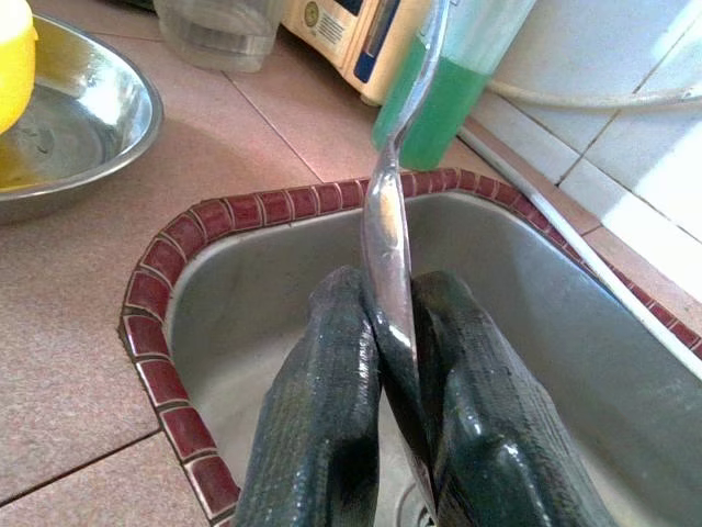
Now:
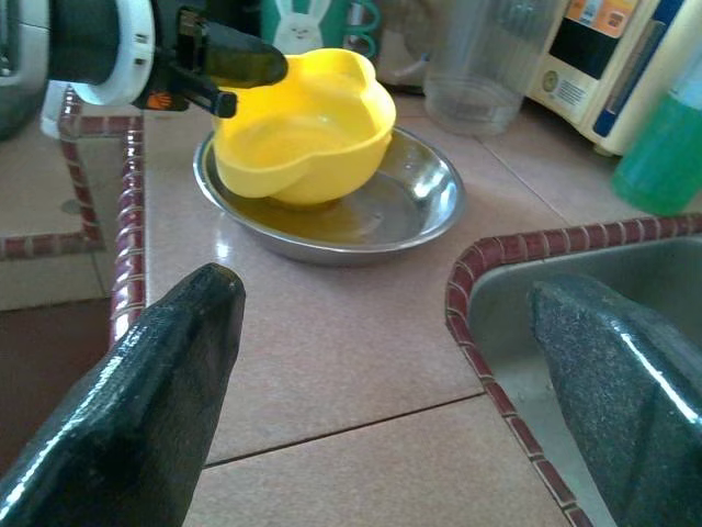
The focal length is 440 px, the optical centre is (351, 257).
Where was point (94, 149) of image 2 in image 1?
out of view
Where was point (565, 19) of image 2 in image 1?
out of view
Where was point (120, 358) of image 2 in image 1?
on the gripper
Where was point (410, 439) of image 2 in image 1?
out of view
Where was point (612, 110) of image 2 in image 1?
[370, 52]
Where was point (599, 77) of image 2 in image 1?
[357, 13]
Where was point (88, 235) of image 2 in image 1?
out of view
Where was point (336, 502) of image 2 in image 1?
out of view
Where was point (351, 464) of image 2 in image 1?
out of view
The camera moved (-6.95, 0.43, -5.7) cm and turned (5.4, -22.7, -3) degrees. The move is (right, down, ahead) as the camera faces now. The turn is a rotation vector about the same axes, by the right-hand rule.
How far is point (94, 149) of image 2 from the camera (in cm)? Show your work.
In image 1: out of view, so can't triangulate
Depth by eye: about 34.0 cm
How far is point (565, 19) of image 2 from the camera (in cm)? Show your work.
In image 1: out of view, so can't triangulate
Depth by eye: about 40.4 cm
